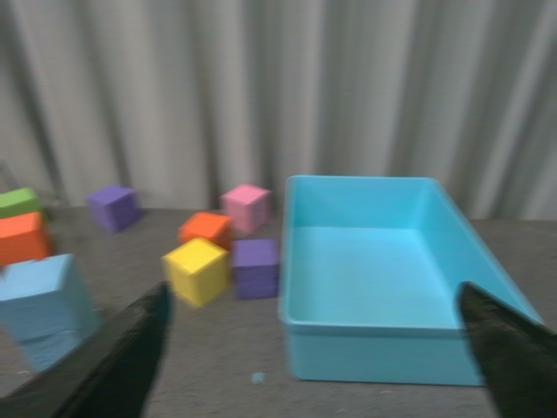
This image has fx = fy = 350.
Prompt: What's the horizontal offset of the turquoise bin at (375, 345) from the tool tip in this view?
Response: right by 8.4 centimeters

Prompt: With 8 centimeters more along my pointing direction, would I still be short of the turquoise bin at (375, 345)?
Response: yes

